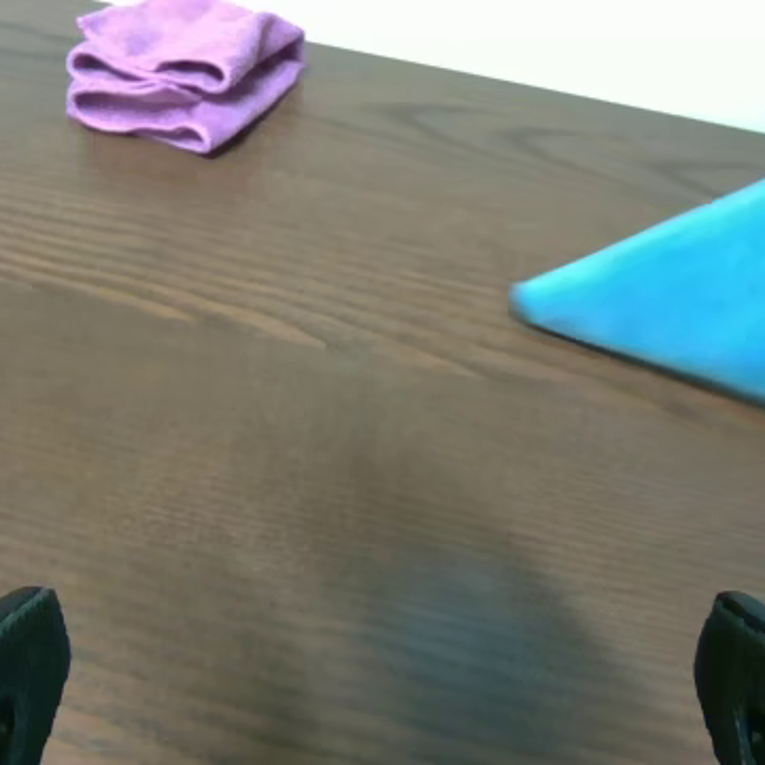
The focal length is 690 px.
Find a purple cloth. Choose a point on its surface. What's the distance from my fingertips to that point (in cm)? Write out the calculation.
Where the fingertips would meet: at (371, 627), depth ≈ 9.5 cm
Purple cloth: at (185, 64), depth ≈ 40.3 cm
Forward = object depth - fingertip depth = 40.3 - 9.5 = 30.8 cm
Right of the fingertips ≈ -11.2 cm
Down from the fingertips ≈ -22.1 cm
Total distance = √(forward² + right² + down²) = √(30.8² + (-11.2)² + (-22.1)²) = 39.5 cm
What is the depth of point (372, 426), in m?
0.294
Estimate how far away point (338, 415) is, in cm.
29.6
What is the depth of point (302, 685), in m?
0.218
